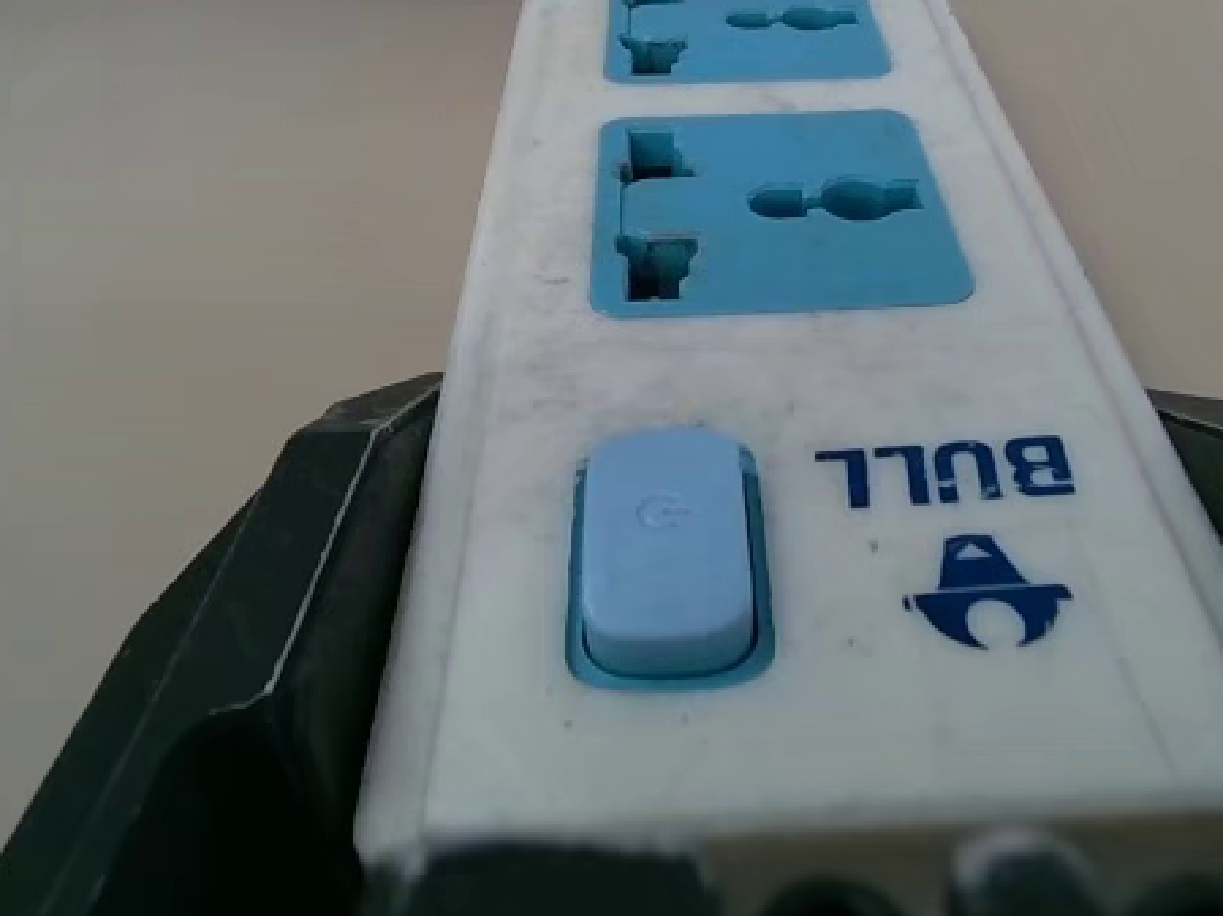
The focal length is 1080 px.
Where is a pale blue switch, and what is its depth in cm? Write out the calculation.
Pixel: (667, 566)
Edges: (658, 430), (669, 677)
Span in the image = √((669 - 658)² + (677 - 430)²) = 247 px
True span ≈ 1.6 cm
Distance from the camera = focal length × true span / span in the image = 1080 × 1.6 / 247 = 7.0 cm
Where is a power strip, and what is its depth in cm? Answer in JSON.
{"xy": [794, 398], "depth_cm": 8.1}
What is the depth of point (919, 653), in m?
0.07
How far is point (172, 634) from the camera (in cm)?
6.1
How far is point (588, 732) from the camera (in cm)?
6.3
